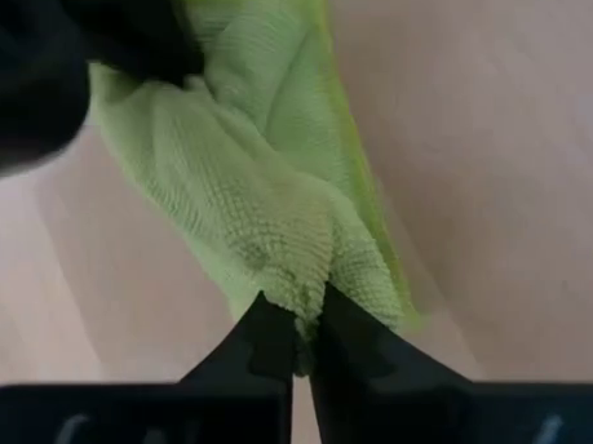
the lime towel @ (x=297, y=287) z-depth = 9.3 cm
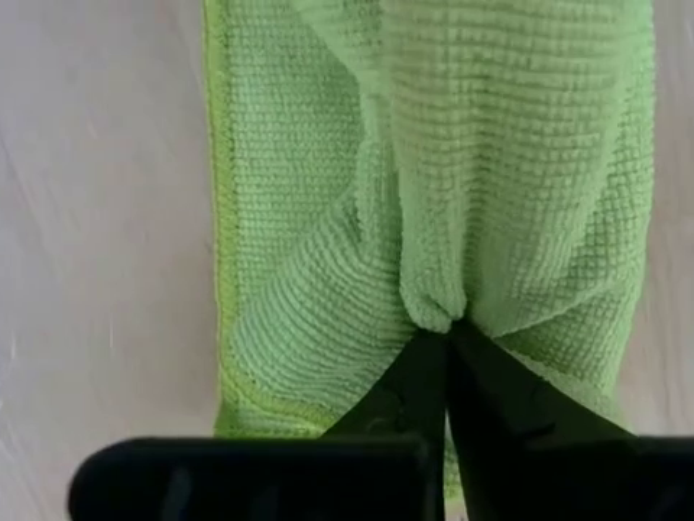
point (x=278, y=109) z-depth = 10.9 cm
